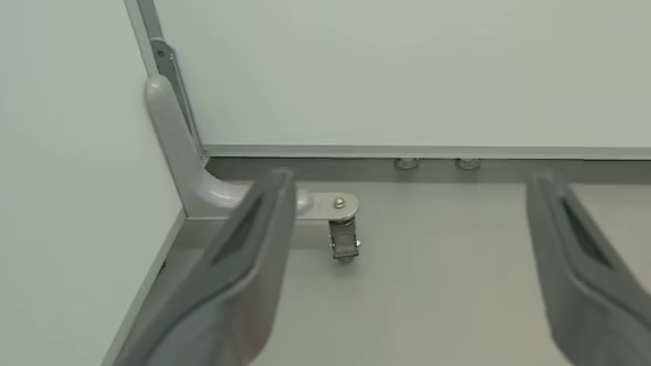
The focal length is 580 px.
Given point column 639, row 303 and point column 452, row 98, the farther one from the lens is point column 452, row 98.
Given point column 393, row 218 and point column 24, row 36, the farther one from the lens is point column 393, row 218.
Given point column 616, row 61 and point column 318, row 242, the farther one from the lens is point column 318, row 242.
